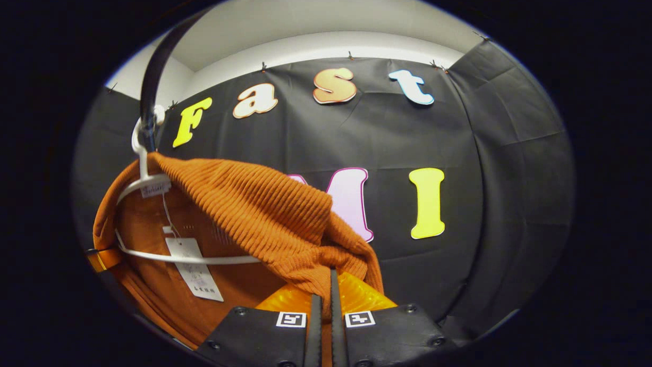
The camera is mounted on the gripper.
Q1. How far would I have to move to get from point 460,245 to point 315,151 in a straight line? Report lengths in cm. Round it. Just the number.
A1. 77

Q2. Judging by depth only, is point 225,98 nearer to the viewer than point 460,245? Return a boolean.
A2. false

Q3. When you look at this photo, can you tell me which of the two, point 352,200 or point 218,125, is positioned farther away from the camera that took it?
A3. point 218,125

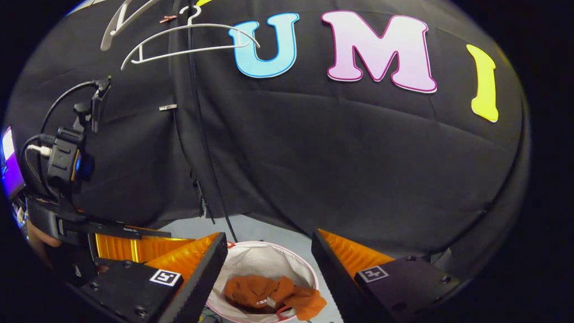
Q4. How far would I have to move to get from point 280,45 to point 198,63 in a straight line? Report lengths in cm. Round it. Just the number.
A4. 50

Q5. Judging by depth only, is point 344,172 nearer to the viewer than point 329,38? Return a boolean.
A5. false

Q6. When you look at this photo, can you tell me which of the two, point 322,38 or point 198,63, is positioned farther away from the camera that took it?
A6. point 198,63

